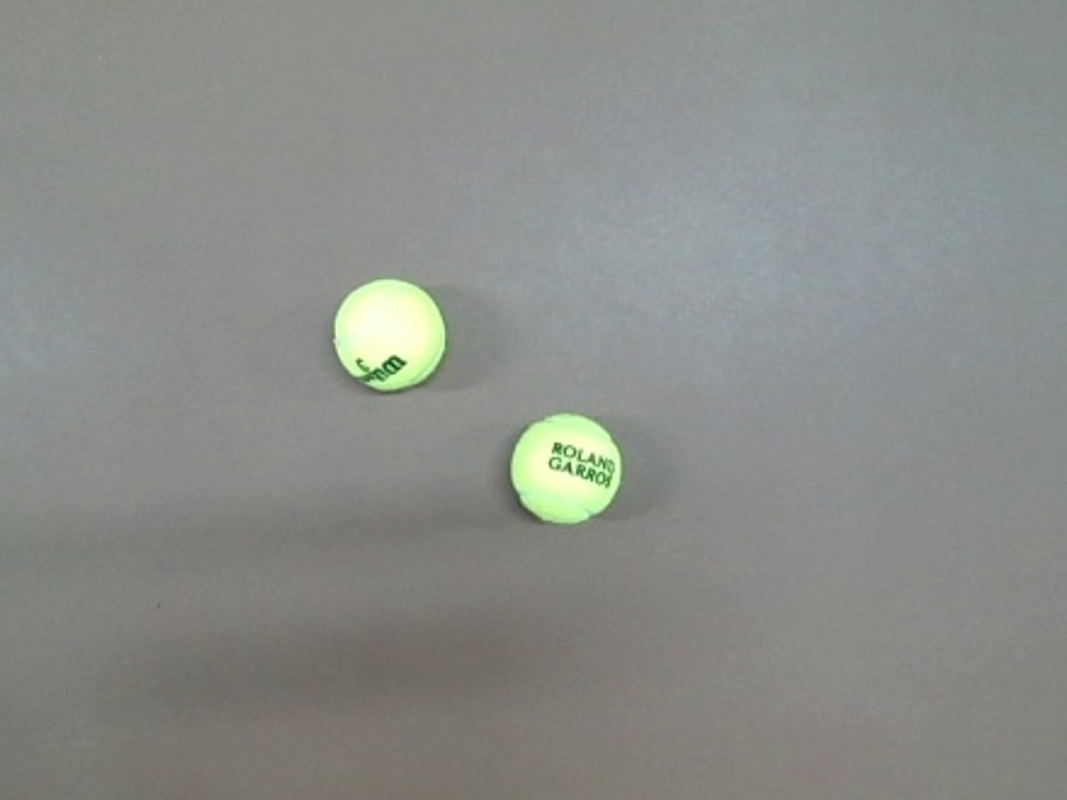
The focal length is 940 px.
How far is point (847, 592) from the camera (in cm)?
62.7
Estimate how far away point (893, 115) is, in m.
0.582
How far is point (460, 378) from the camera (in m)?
0.622
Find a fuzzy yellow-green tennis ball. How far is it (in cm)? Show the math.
Pixel: (387, 319)
Edges: (388, 280), (388, 390)
Apparent size = 390 - 280 = 110 px
Actual size ≈ 6.6 cm
Depth = focal length × actual size / apparent size = 940 × 6.6 / 110 = 56.4 cm
